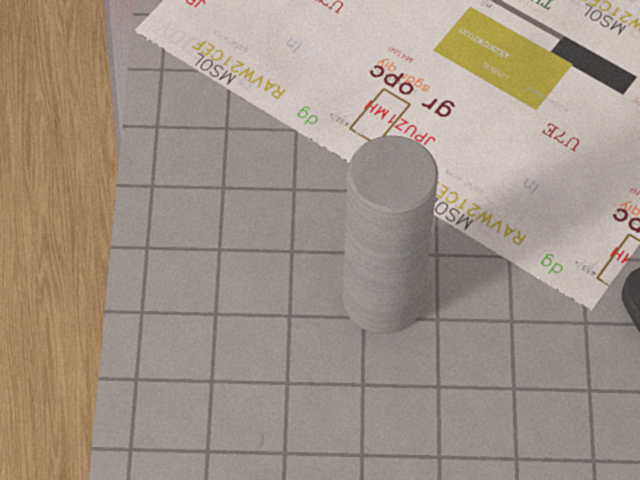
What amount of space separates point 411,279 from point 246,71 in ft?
0.431

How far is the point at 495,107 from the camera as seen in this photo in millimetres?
670

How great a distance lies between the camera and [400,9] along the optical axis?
27.27 inches

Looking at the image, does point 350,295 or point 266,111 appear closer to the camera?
point 350,295

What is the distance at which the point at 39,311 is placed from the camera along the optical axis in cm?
161.1

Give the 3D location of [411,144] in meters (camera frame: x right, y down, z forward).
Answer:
(0.029, -0.031, 0.558)

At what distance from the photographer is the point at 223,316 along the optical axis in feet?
2.050

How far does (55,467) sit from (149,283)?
3.077ft

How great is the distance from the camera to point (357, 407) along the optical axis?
608 millimetres

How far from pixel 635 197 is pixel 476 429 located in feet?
0.371

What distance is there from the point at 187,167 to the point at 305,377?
0.320 ft

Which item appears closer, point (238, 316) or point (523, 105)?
point (238, 316)

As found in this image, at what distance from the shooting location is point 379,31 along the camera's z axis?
68.7 centimetres

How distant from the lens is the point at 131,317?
624 mm

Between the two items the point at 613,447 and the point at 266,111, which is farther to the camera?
the point at 266,111

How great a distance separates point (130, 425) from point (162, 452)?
15 millimetres

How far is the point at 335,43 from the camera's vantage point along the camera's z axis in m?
0.684

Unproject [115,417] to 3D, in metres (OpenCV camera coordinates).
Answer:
(-0.071, 0.061, 0.605)

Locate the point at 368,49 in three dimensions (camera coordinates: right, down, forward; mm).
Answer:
(19, -74, 683)

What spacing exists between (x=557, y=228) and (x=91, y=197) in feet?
3.522

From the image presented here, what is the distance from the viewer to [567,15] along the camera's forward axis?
0.692 meters
